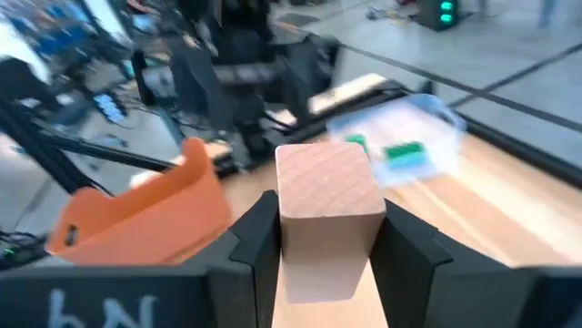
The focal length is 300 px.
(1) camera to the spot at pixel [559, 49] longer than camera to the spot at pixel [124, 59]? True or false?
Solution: True
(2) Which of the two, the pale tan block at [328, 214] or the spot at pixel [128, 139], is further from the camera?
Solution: The spot at pixel [128, 139]
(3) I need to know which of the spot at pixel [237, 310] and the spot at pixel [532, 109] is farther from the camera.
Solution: The spot at pixel [532, 109]
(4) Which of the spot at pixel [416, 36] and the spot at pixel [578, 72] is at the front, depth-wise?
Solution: The spot at pixel [578, 72]
